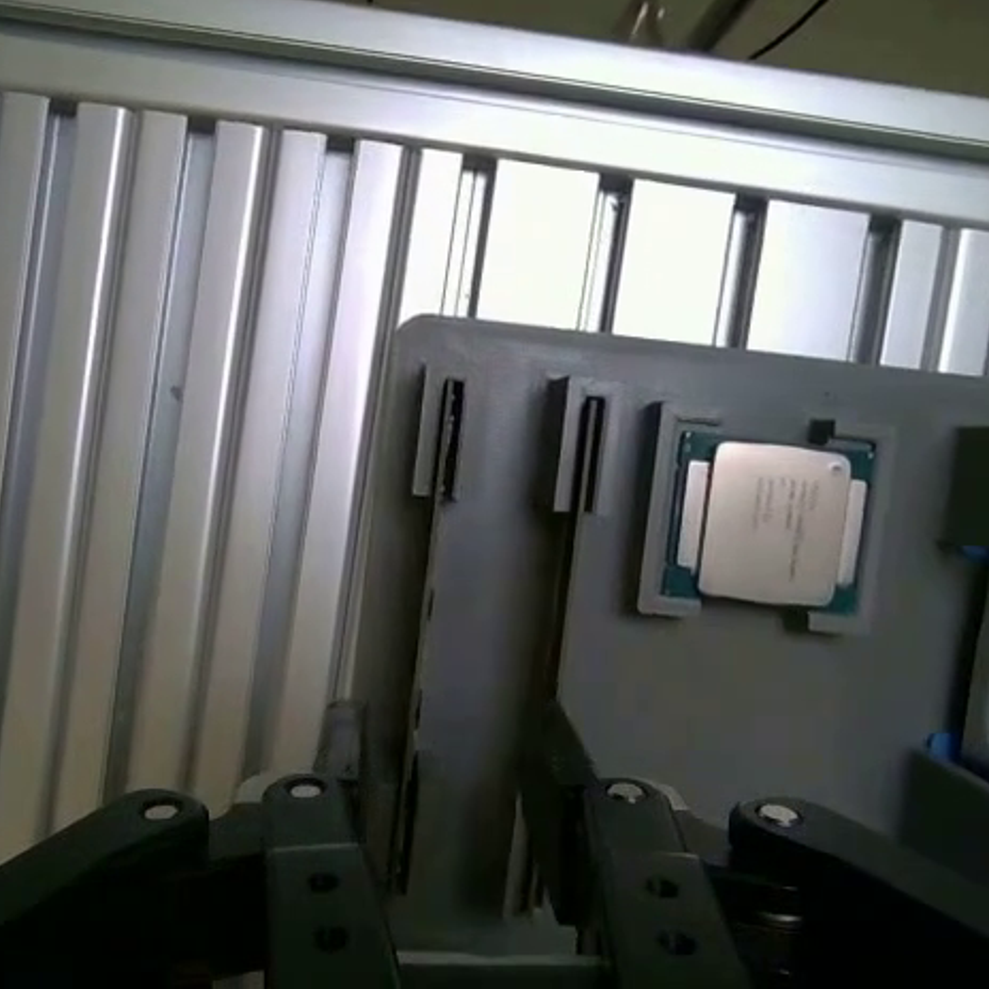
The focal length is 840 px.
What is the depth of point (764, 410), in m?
0.24
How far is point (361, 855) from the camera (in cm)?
8.8
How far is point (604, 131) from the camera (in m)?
0.24
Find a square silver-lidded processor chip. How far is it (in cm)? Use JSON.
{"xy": [779, 497], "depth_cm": 22.3}
